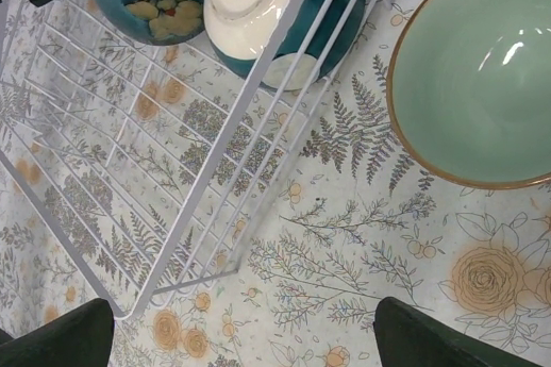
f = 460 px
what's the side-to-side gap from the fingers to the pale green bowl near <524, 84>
Roughly 16.4 centimeters to the right for the pale green bowl near <524, 84>.
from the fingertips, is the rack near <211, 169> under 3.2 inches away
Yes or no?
No.
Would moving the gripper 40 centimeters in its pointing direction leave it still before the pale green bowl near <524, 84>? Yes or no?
No.
